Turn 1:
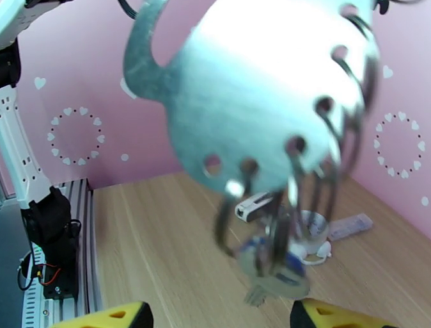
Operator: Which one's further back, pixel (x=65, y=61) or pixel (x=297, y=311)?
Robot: pixel (x=65, y=61)
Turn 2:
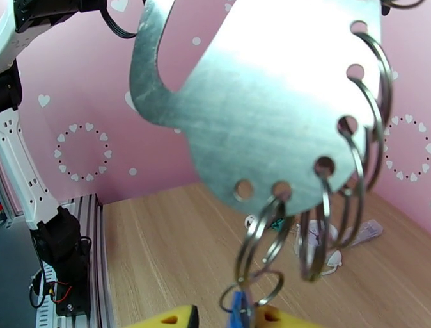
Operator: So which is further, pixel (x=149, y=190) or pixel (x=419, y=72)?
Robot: pixel (x=149, y=190)
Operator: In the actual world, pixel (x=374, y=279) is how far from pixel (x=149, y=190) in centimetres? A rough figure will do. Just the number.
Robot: 64
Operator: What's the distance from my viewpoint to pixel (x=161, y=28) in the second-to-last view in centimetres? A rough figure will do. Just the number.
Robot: 65
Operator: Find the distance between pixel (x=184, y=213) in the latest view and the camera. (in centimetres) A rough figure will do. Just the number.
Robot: 62
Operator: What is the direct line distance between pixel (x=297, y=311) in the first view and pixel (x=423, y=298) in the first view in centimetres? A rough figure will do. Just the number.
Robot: 47
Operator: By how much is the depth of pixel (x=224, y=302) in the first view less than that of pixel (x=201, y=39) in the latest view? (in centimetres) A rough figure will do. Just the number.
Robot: 32
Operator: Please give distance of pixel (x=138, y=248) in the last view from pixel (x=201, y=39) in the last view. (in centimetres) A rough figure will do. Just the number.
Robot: 56
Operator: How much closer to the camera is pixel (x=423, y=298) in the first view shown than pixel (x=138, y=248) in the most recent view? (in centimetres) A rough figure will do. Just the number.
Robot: 19
